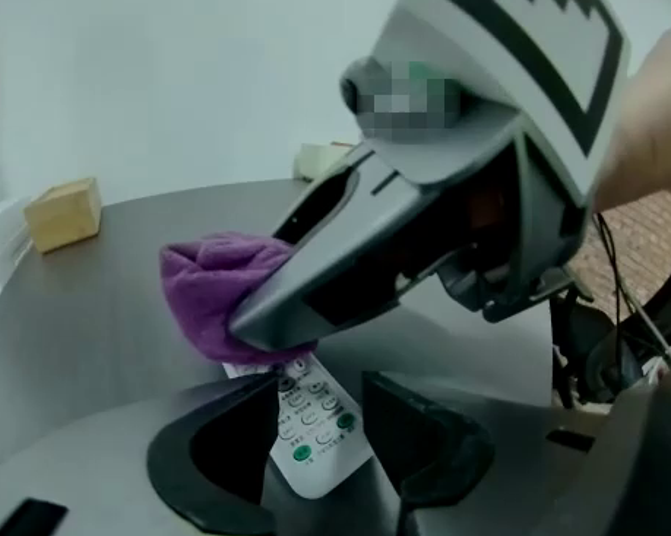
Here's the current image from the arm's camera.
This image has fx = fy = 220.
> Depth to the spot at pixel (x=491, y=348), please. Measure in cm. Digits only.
17.6
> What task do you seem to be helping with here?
It looks like a white remote control is being wiped with a purple cloth.
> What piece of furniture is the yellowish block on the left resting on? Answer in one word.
Table
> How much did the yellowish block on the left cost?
I can't tell what it cost from a photo.
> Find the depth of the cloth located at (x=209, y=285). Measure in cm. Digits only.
10.0
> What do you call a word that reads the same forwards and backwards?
It's called a palindrome.
